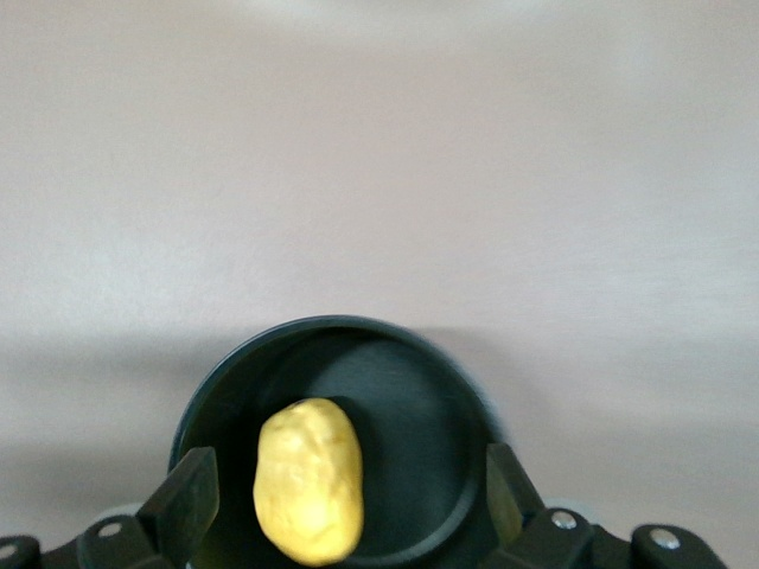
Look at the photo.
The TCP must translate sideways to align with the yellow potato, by 2.6 cm to the left.
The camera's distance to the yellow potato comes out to 23.5 cm.
